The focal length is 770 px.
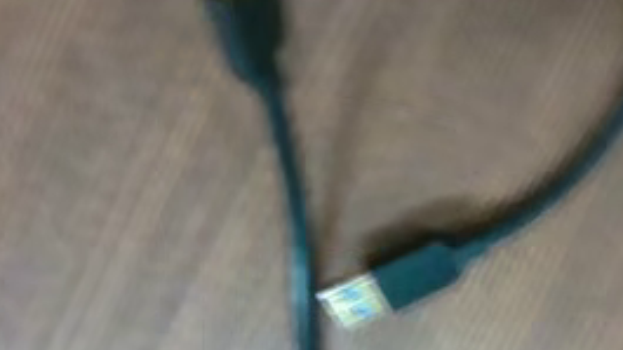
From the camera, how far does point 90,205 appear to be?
0.21 meters

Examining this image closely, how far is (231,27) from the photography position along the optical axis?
196mm

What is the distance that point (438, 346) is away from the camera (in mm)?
180

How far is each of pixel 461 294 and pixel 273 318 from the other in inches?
1.91

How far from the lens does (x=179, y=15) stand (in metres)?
0.20

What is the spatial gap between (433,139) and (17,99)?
11.3 cm

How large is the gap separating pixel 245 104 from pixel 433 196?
2.06 inches

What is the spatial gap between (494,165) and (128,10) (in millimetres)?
101

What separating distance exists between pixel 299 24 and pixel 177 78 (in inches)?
1.38

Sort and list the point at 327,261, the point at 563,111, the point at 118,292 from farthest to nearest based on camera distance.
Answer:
the point at 118,292
the point at 327,261
the point at 563,111

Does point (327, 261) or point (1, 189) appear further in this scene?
point (1, 189)

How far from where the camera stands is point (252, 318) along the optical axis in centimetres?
19.7

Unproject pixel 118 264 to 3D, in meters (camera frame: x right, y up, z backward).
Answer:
(-0.049, -0.024, -0.210)

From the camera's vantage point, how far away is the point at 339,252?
0.19m

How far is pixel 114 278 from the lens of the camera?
0.21 m

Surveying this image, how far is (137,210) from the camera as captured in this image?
208 mm

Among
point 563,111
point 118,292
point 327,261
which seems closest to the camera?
point 563,111

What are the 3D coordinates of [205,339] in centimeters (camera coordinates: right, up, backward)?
(-2.6, -4.3, -20.2)

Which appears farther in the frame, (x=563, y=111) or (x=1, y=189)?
(x=1, y=189)

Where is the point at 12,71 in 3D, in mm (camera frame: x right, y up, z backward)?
(-77, 27, -219)

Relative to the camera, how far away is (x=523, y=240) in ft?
0.56
